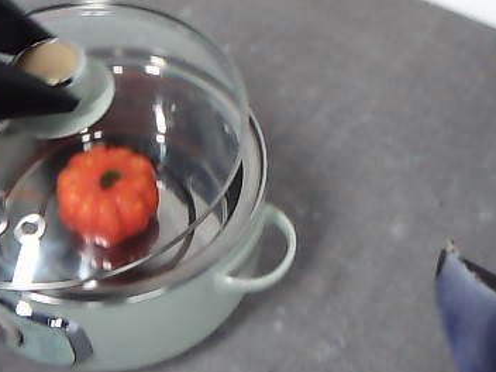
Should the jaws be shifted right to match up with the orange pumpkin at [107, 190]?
no

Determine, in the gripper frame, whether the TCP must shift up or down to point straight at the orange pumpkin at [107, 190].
down

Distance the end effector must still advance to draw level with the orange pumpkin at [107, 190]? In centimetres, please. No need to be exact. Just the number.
32

